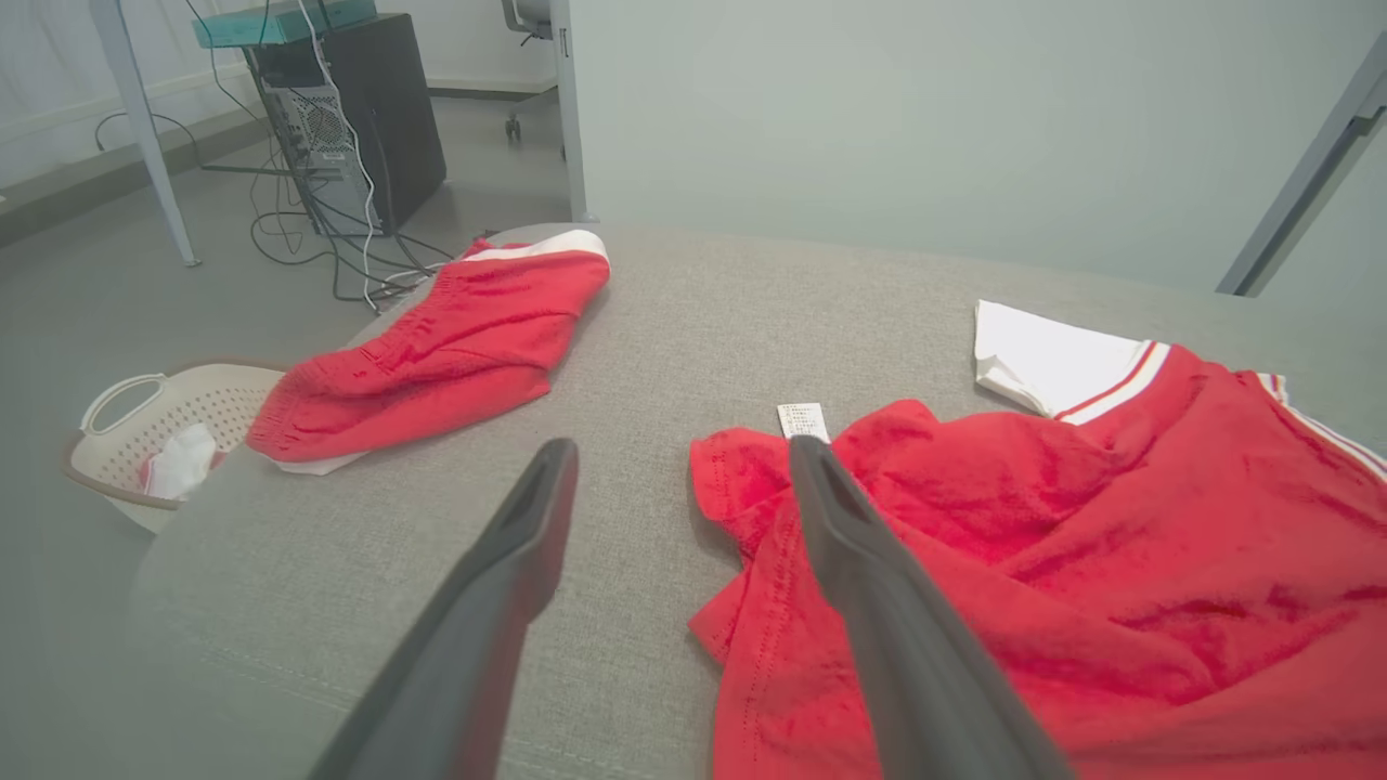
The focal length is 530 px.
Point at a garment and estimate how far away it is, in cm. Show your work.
Pixel: (464, 359)
Opposite edges: (289, 469), (604, 254)
Size in the image = √((604 − 289)² + (469 − 254)²) = 381 px
True size ≈ 24.3 cm
Distance = focal length × true size ÷ size in the image = 530 × 24.3 ÷ 381 = 33.8 cm
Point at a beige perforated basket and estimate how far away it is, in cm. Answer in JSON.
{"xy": [214, 391], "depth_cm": 75.1}
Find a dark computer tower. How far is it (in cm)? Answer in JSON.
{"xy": [368, 47], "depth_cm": 125.7}
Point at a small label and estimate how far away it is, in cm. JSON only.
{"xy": [802, 415], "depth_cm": 31.5}
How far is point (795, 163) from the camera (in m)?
0.776
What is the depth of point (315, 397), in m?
0.302
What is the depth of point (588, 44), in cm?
73.6
